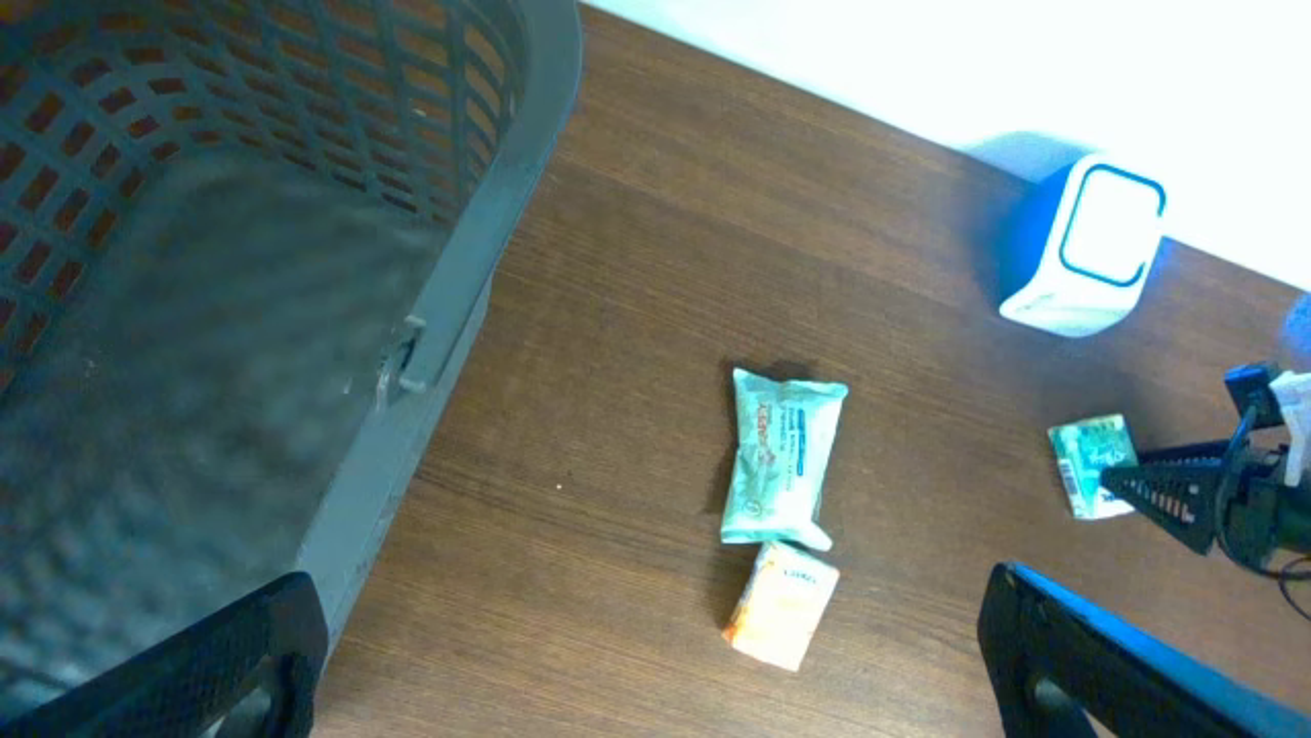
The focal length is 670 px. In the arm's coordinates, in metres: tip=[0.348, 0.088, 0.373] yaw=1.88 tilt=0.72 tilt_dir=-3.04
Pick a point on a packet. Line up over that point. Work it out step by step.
Packet: pixel (789, 411)
Where the gripper would land: (556, 552)
Offset right in the image ≈ 0.165 m
Offset up in the image ≈ 0.103 m
Image right, in the arm's axes = (cos(yaw), sin(yaw)) = (cos(1.88), sin(1.88)) = (-0.304, 0.953)
Image up, in the arm's axes = (-sin(yaw), cos(yaw)) = (-0.953, -0.304)
Move = offset right × image right + offset up × image up = 0.165 × (-0.304, 0.953) + 0.103 × (-0.953, -0.304) = (-0.148, 0.126) m
Target = tip + move = (0.348, 0.088) + (-0.148, 0.126) = (0.200, 0.214) m
Distance to move = √((-0.148)² + 0.126²) = 0.194 m
Lined up before moving (within 0.02 m)? 0.194 ≥ 0.02, so no
